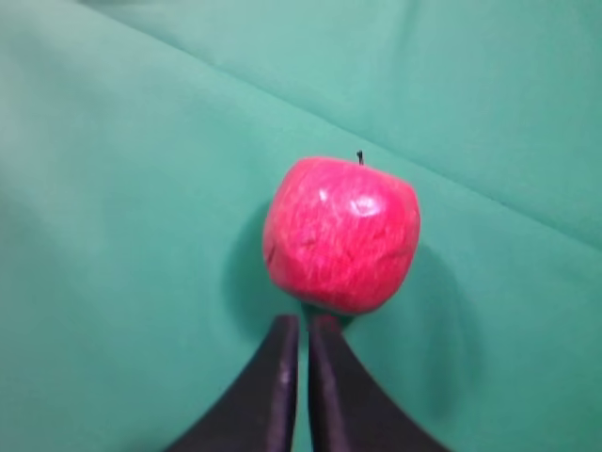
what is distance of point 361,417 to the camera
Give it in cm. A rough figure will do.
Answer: 7 centimeters
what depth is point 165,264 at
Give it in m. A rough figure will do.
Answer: 0.27 meters
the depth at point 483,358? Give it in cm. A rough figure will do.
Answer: 27 centimeters
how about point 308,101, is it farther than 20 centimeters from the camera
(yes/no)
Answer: yes
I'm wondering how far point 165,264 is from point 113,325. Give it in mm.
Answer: 45 millimeters
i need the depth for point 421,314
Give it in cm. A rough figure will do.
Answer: 27 centimeters
